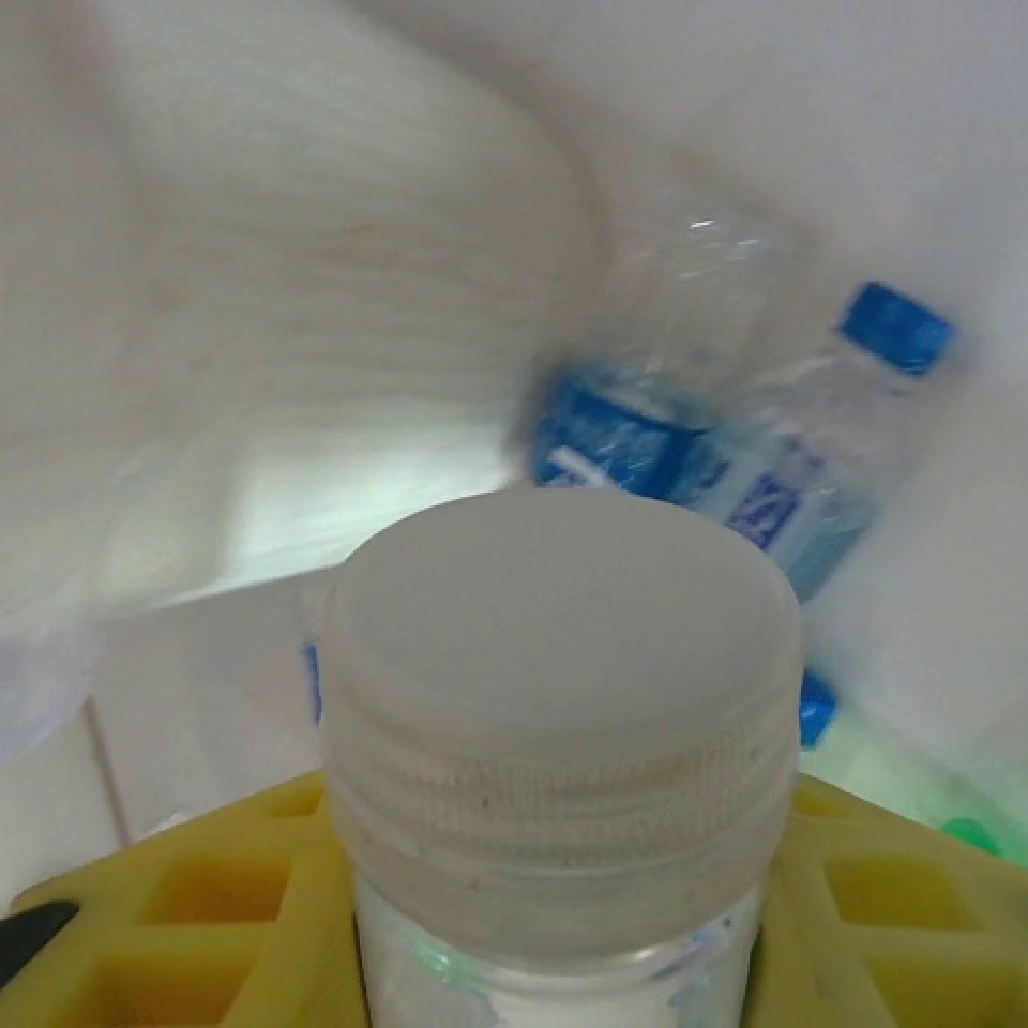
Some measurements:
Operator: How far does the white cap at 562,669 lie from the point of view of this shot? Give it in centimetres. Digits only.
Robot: 6.2
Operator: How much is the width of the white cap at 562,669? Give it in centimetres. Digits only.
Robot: 3.8
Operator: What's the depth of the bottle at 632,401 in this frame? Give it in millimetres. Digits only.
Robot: 294
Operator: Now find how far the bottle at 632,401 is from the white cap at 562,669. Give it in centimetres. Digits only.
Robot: 24.0
